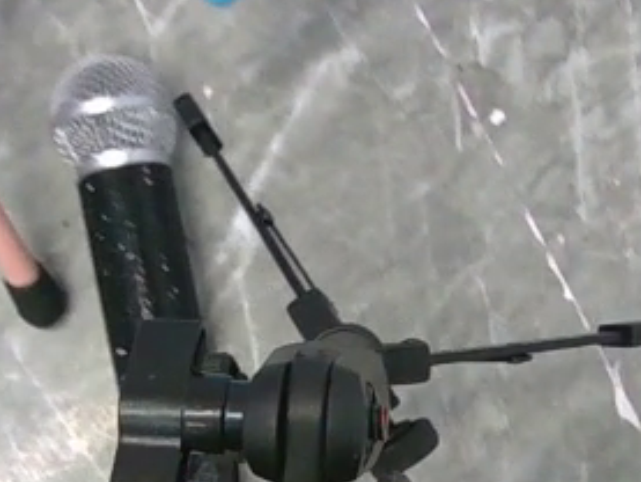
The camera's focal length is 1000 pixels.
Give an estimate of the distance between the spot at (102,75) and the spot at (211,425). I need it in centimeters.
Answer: 29.2 centimeters
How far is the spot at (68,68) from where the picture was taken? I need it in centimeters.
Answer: 45.2 centimeters
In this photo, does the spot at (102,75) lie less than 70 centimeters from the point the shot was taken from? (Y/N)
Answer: Y
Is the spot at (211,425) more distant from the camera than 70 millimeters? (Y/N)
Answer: Y
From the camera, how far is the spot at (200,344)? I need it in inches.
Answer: 5.9 inches
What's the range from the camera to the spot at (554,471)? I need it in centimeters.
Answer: 42.3 centimeters
